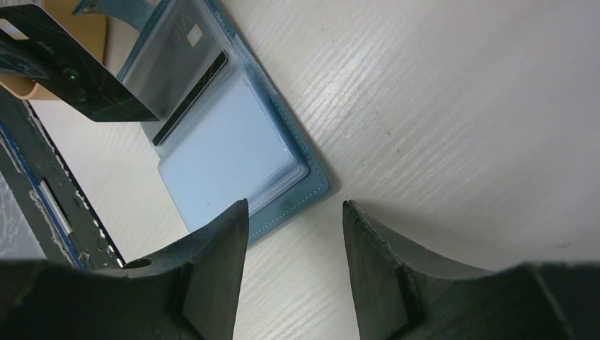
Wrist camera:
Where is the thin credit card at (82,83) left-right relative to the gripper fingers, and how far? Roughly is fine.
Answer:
left: 12cm
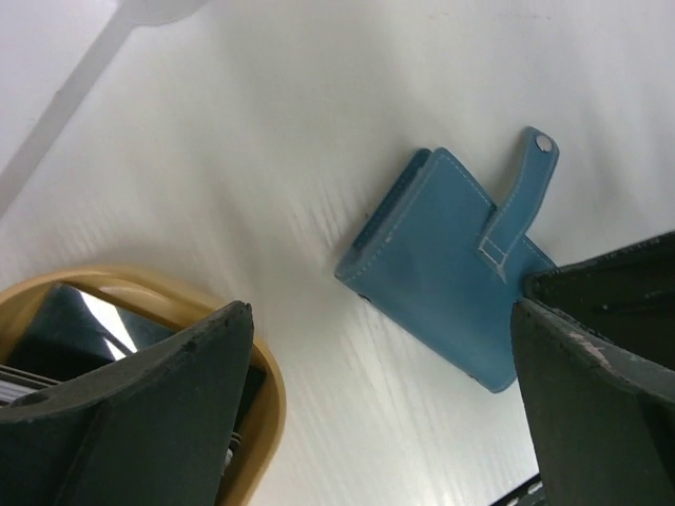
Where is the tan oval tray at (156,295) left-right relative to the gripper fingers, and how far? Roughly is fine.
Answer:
left: 9cm
